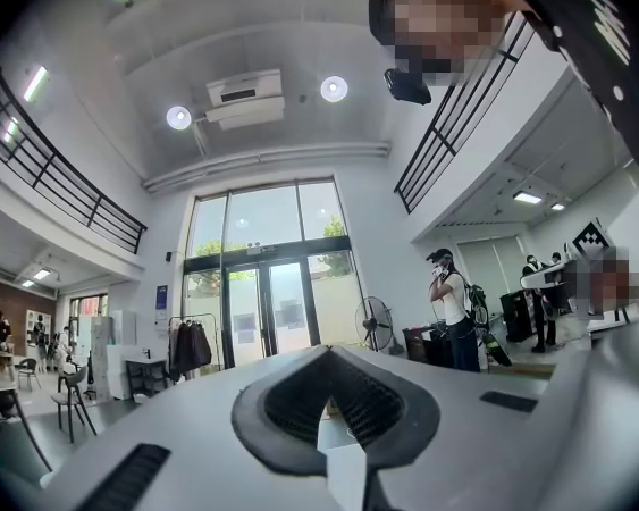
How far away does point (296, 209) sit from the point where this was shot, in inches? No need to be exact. Close to 140 in.
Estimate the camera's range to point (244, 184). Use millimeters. The camera is 3649 mm from point (244, 184).
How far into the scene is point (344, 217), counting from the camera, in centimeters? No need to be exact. 341 cm from the camera.
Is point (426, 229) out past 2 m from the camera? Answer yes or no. Yes
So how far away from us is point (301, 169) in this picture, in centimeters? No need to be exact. 360 cm.
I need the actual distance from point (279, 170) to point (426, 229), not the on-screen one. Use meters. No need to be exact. roughly 3.18 m
